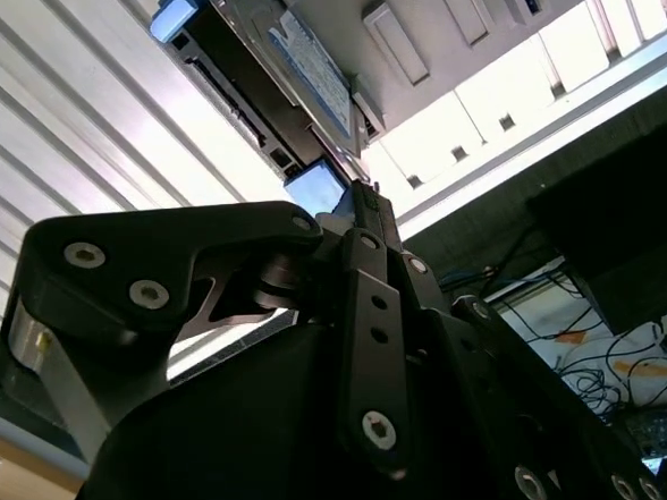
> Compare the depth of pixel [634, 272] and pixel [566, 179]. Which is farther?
Probably pixel [566, 179].
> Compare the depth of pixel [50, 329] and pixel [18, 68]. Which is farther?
Probably pixel [18, 68].
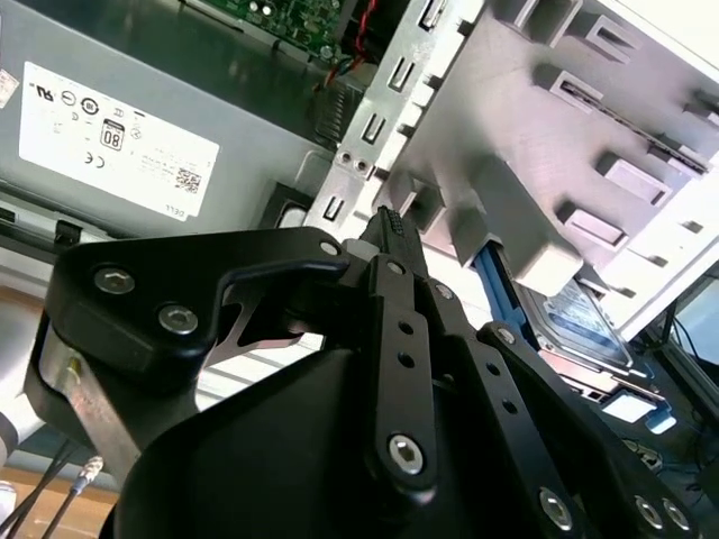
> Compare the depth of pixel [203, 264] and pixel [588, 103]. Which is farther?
Probably pixel [588, 103].
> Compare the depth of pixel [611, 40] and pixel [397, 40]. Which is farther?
Probably pixel [611, 40].
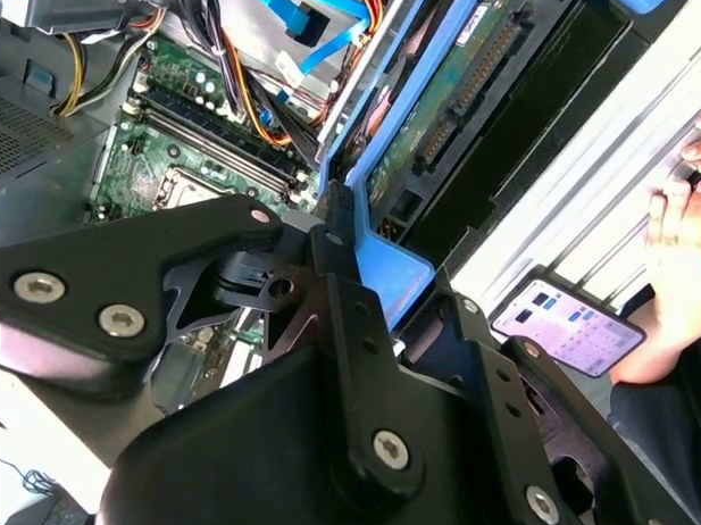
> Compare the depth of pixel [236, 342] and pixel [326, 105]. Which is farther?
Probably pixel [236, 342].
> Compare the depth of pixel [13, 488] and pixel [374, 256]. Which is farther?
Probably pixel [13, 488].
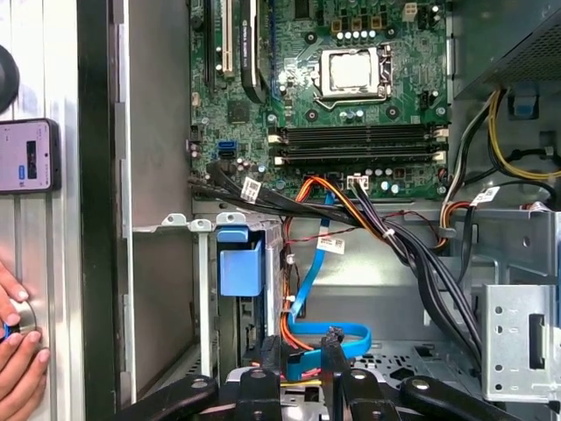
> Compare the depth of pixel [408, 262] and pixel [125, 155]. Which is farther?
Probably pixel [408, 262].
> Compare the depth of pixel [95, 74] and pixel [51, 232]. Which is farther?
Probably pixel [51, 232].
